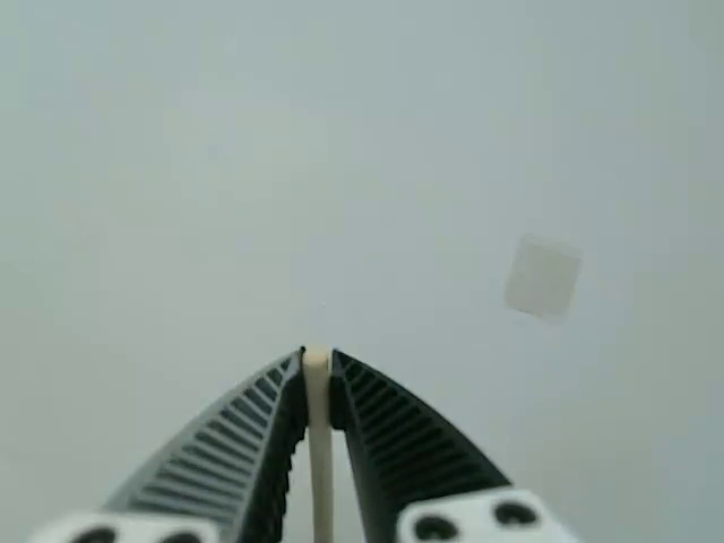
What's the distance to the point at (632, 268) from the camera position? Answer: approximately 0.378 metres
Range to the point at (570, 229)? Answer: approximately 0.369 metres
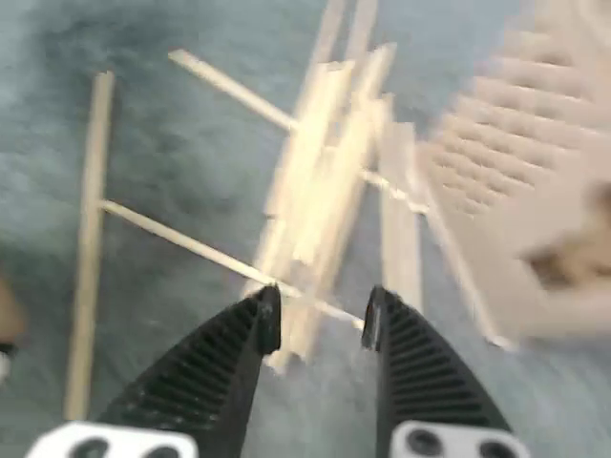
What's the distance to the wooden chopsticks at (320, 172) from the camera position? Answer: approximately 0.271 metres
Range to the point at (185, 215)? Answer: approximately 0.245 metres
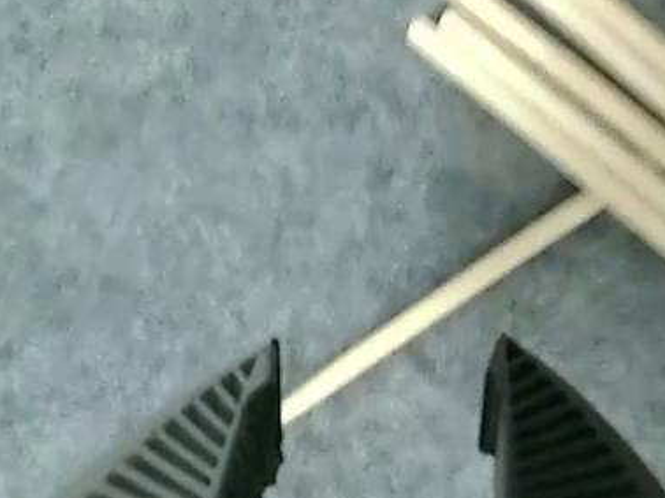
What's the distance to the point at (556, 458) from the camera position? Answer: approximately 0.098 metres
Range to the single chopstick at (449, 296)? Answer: approximately 0.180 metres
